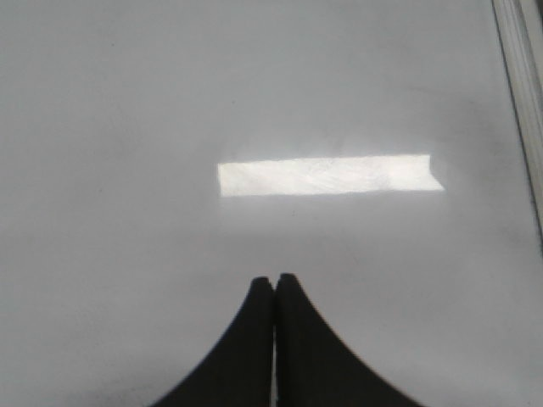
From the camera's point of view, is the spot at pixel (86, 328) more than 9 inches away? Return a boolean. false
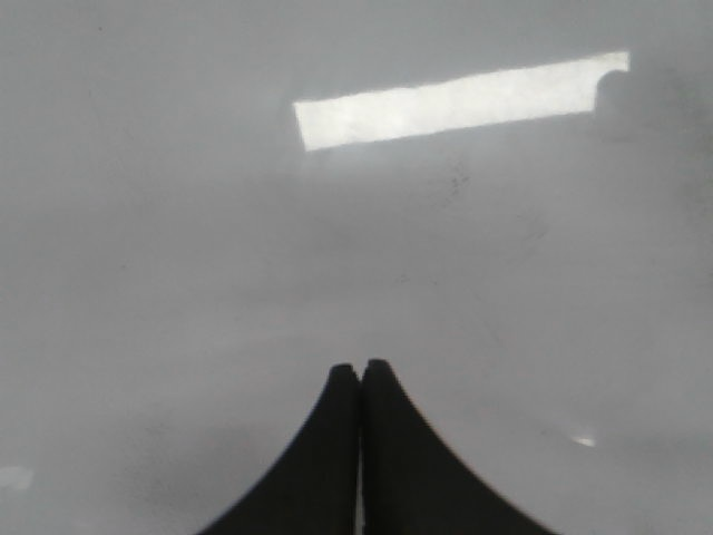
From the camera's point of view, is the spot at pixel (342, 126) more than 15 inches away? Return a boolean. false
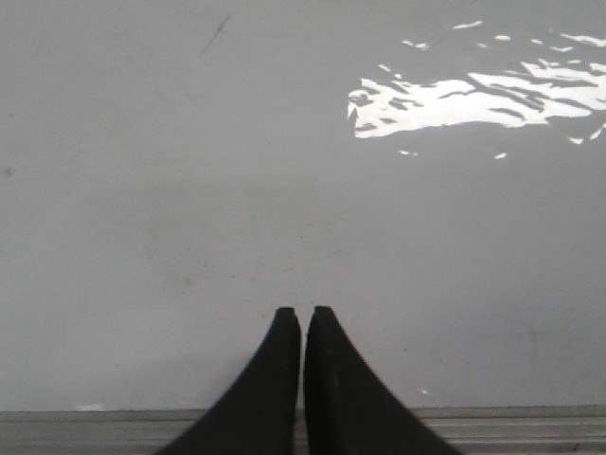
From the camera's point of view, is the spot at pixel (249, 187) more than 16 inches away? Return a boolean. false
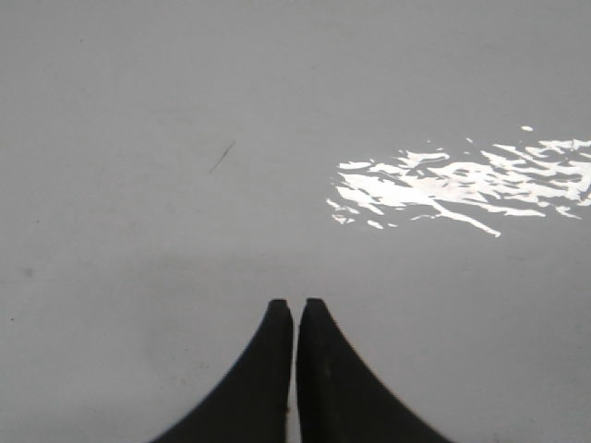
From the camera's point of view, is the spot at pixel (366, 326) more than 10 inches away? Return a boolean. false
